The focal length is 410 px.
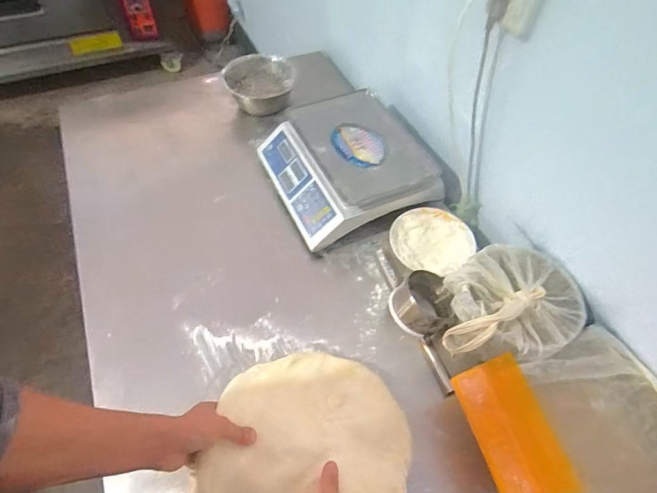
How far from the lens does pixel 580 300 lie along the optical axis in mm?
696

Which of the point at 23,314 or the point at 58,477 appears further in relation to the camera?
the point at 23,314

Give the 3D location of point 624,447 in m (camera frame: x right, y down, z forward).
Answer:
(0.429, 0.291, 0.590)

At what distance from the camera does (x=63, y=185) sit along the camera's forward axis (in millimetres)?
2010

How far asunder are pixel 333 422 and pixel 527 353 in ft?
1.059

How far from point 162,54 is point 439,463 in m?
2.712

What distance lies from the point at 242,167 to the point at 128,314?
44.0 cm

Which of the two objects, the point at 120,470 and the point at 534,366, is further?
the point at 534,366

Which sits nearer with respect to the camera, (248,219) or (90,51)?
(248,219)

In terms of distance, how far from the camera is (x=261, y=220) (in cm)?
93.3

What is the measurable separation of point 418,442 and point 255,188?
64.4 centimetres

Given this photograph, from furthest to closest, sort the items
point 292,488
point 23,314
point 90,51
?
point 90,51 > point 23,314 > point 292,488

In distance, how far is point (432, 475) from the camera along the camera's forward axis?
64.0 cm

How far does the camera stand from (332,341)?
75.5 cm

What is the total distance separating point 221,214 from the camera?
94.7 centimetres

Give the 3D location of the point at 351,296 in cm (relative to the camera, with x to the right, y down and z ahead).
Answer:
(4.6, 10.1, 81.4)

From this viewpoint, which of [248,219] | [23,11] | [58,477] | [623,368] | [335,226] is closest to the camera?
[58,477]

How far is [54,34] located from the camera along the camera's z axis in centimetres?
224.3

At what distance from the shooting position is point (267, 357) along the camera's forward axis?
73.5 cm

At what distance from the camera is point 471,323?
646mm

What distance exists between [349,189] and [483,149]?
0.913 ft

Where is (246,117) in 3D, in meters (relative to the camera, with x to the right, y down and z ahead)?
(-0.227, -0.357, 1.132)

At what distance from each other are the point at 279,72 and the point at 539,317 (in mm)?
928
